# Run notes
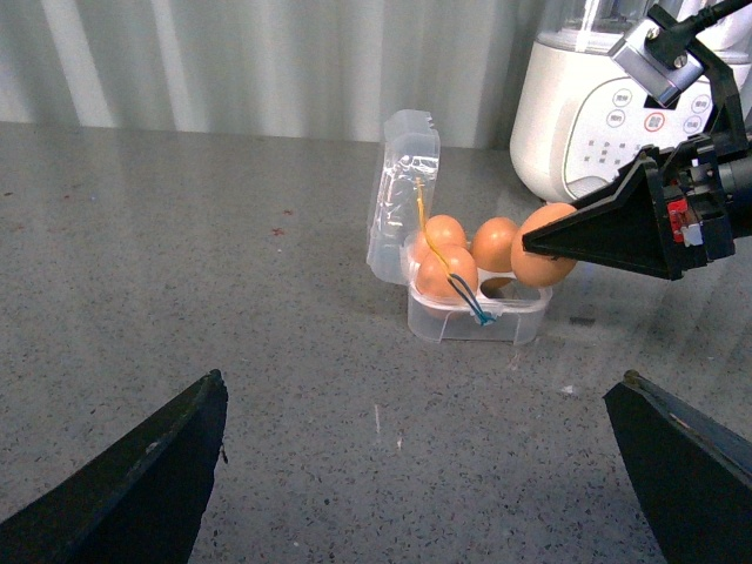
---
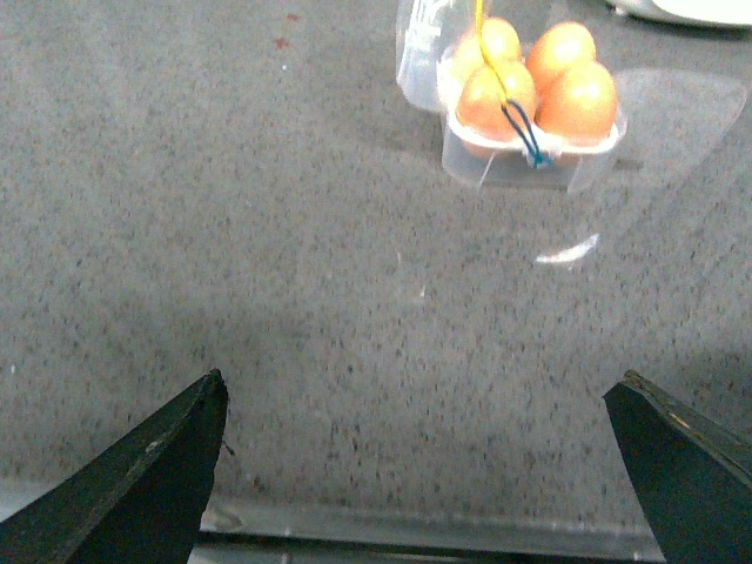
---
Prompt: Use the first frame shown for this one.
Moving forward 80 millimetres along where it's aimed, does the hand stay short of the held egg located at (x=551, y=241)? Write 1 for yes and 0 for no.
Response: 1

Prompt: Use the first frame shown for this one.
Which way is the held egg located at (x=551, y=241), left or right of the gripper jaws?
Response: right

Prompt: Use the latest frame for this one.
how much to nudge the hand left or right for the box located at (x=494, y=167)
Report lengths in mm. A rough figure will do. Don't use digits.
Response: fifty-eight millimetres to the right

